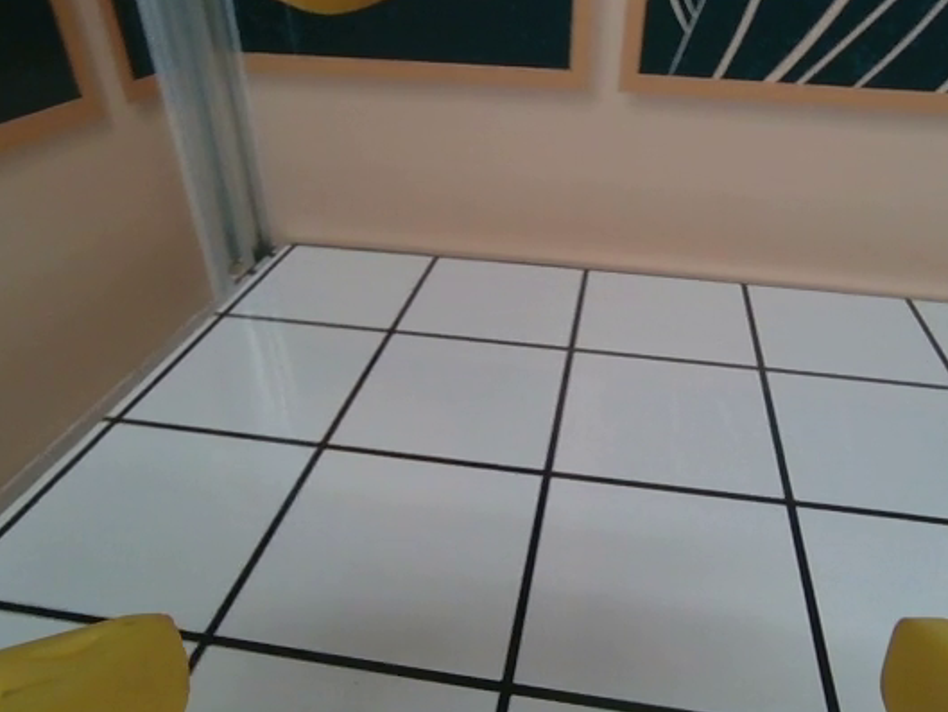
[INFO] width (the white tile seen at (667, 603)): 0.09m
